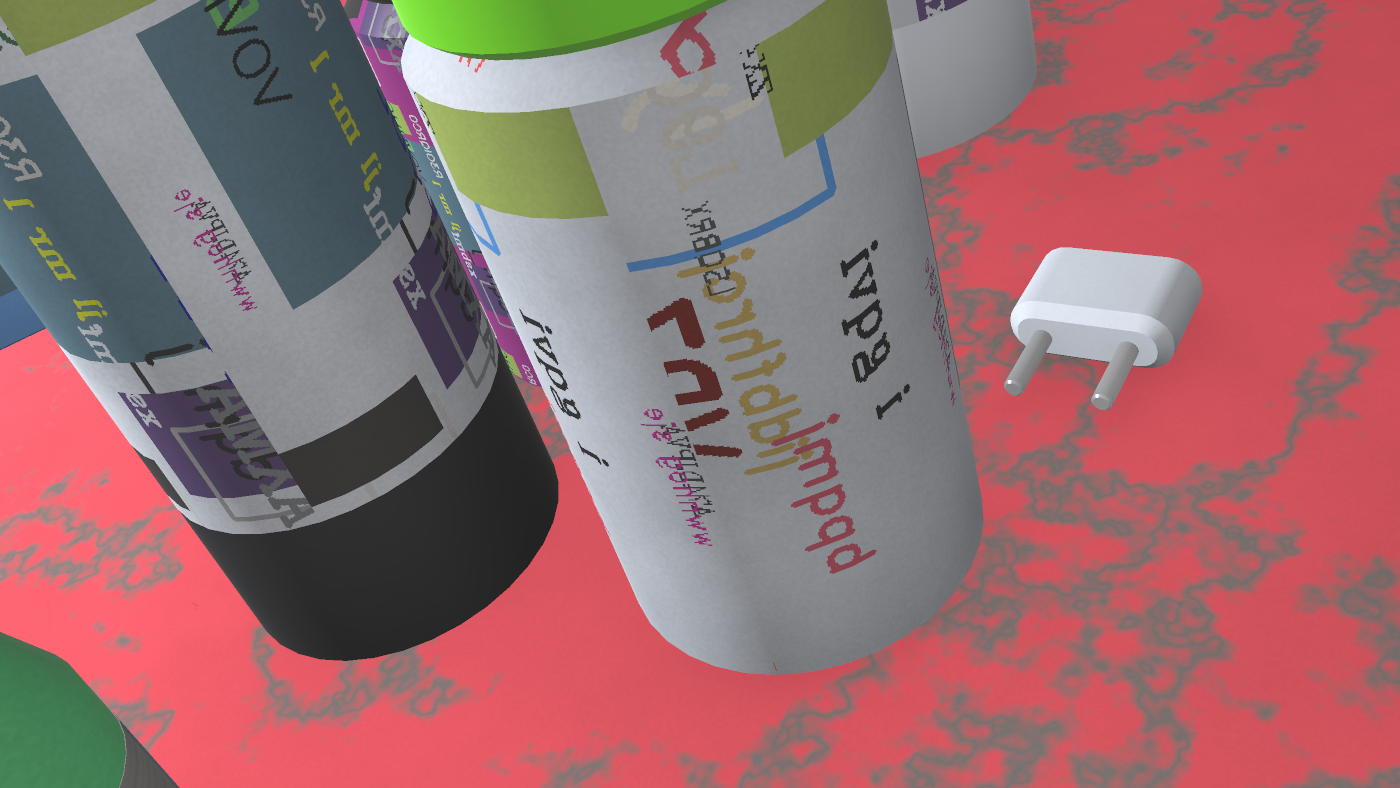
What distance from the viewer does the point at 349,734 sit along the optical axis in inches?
10.62

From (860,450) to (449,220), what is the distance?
0.134 meters

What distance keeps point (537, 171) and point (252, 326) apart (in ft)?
0.257

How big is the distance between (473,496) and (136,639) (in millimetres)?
98

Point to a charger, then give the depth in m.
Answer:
(1103,314), 0.284 m

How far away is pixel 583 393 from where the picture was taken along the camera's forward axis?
0.212m

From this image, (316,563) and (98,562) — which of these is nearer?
(316,563)

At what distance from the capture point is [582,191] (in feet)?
0.593

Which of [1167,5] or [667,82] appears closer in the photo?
[667,82]

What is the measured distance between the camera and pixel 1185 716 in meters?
0.223

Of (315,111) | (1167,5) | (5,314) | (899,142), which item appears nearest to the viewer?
(899,142)

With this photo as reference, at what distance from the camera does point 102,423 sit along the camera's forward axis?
38.8cm

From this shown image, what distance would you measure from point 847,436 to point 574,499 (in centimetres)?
10.9

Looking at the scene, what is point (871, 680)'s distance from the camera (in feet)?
0.805

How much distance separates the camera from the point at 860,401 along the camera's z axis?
21.0 centimetres

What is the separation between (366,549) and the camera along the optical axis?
26.6 centimetres

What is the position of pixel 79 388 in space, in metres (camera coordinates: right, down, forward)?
(-0.190, -0.002, 0.408)

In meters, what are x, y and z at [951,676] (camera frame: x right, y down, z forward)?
(0.046, 0.051, 0.241)
